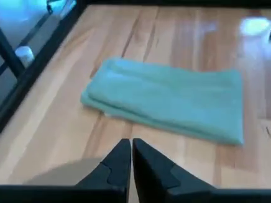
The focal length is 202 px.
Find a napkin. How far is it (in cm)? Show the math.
Location: (167, 102)
Edges: (82, 92), (242, 108)
Size in the image = sqrt((242 - 82)**2 + (108 - 92)**2) = 161 px
True size ~ 24.9 cm
Depth = focal length * true size / size in the image = 202 * 24.9 / 161 = 31.2 cm
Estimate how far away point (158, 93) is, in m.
0.329
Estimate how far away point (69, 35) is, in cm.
46.8
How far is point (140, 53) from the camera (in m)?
0.396
